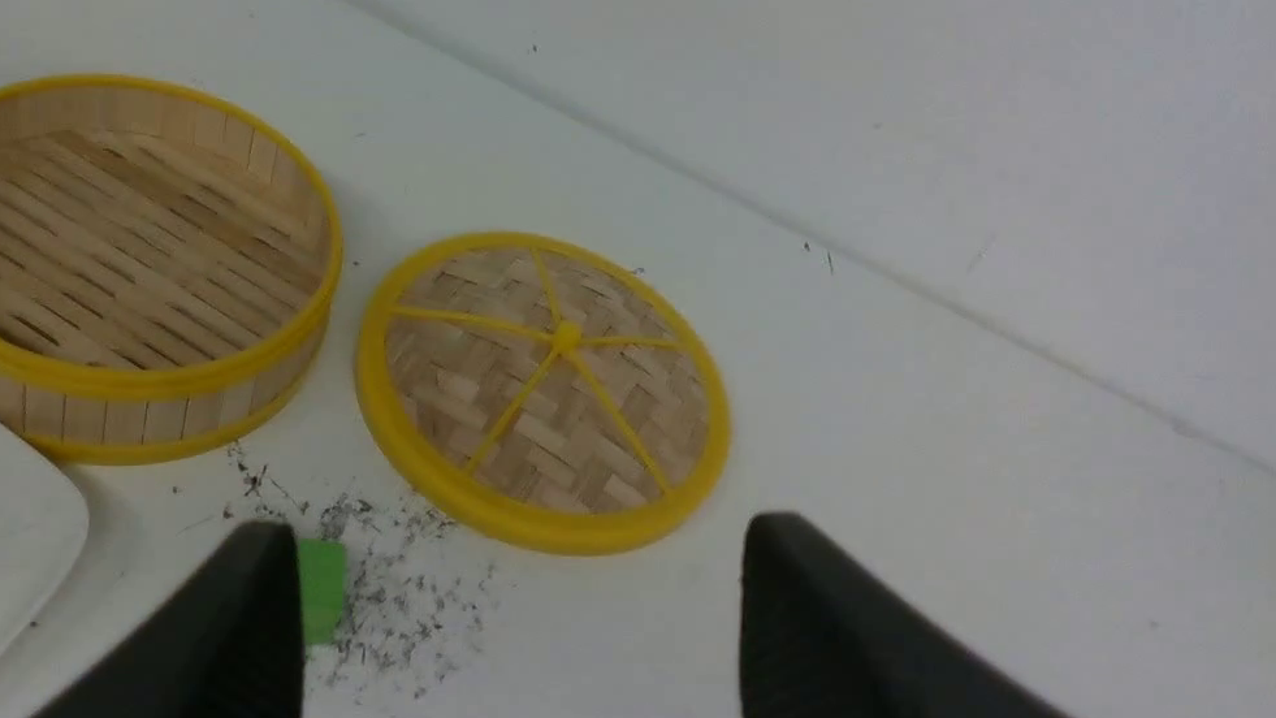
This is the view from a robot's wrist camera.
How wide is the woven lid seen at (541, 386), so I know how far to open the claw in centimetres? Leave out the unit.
21.1
